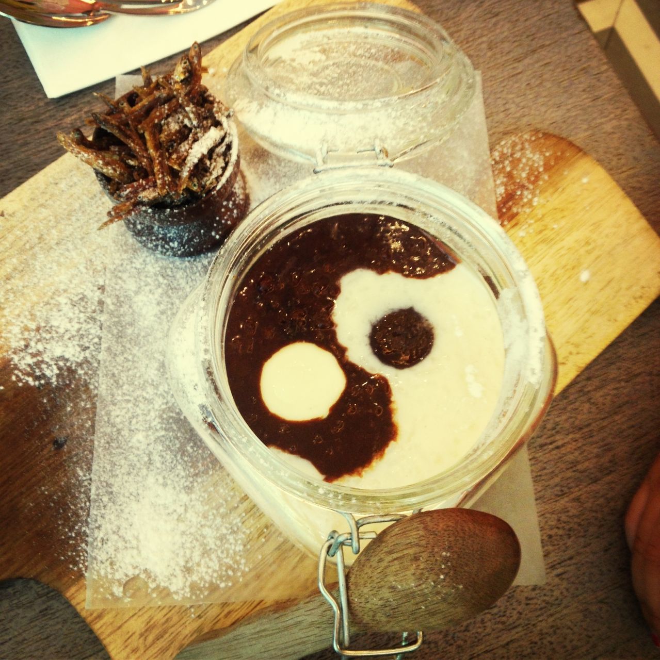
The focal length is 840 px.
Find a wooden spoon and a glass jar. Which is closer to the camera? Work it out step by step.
Wooden spoon: pixel (433, 571), depth ~ 20.7 cm
Glass jar: pixel (468, 244), depth ~ 26.3 cm
Compare the depths: 20.7 < 26.3
Closer to the camera: wooden spoon
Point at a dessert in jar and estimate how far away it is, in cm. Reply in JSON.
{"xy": [354, 352], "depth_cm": 24.5}
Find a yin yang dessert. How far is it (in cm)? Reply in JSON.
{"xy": [365, 351], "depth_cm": 24.5}
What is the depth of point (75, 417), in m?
0.272
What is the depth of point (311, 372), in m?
0.242
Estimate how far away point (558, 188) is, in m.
0.287
